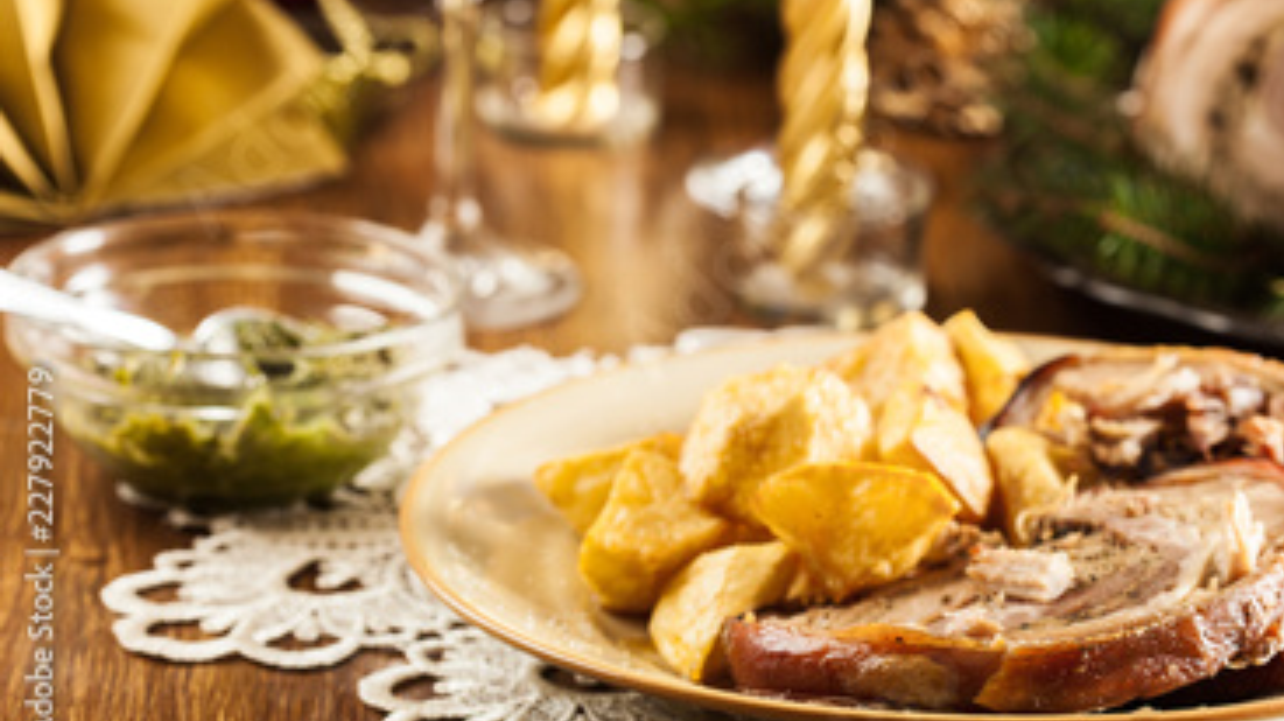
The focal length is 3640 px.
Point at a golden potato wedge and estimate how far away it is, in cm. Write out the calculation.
Pixel: (855, 519)
Endpoints: (757, 512), (946, 523)
Size in the image = sqrt((946 - 757)^2 + (523 - 512)^2) = 189 px
Physical size ≈ 4.5 cm
Depth = focal length * physical size / size in the image = 3640 * 4.5 / 189 = 86.7 cm
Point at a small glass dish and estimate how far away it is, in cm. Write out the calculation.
Pixel: (526, 92)
Endpoints: (481, 68), (659, 92)
Size in the image = sqrt((659 - 481)^2 + (92 - 68)^2) = 180 px
Physical size ≈ 6.9 cm
Depth = focal length * physical size / size in the image = 3640 * 6.9 / 180 = 139.5 cm
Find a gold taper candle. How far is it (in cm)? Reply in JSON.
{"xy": [820, 36], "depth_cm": 121.0}
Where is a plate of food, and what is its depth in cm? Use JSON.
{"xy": [960, 537], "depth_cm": 88.2}
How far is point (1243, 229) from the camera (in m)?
1.177
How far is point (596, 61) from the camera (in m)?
1.384
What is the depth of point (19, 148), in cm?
121.3
